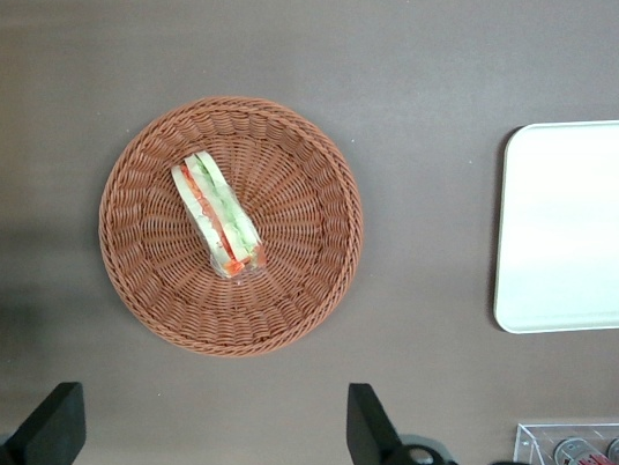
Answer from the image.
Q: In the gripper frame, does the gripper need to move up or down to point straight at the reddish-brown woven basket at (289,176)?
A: Up
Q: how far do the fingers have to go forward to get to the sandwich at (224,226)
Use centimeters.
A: Approximately 29.2 cm
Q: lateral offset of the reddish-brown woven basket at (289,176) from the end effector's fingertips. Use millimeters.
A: Right: 58 mm
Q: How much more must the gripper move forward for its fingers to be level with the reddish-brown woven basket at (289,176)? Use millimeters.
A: Approximately 383 mm
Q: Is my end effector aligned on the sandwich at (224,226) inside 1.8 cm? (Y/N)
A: N
